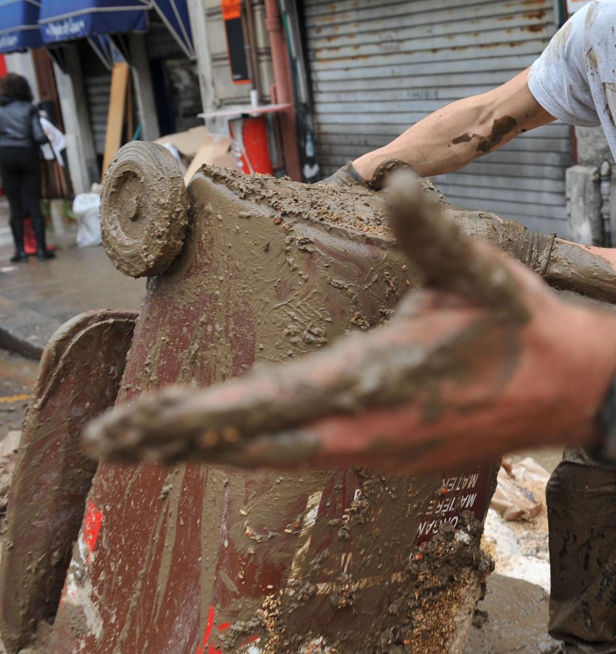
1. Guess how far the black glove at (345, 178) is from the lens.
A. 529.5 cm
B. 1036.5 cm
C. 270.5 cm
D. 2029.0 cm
C. 270.5 cm
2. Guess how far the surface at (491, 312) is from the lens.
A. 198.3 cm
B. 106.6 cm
A. 198.3 cm
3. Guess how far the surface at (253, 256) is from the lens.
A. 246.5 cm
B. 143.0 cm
A. 246.5 cm
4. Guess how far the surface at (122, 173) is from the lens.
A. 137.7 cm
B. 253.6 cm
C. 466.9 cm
B. 253.6 cm
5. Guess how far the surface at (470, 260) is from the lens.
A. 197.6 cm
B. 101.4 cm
A. 197.6 cm
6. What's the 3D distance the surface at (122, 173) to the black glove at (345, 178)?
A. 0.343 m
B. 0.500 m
B. 0.500 m
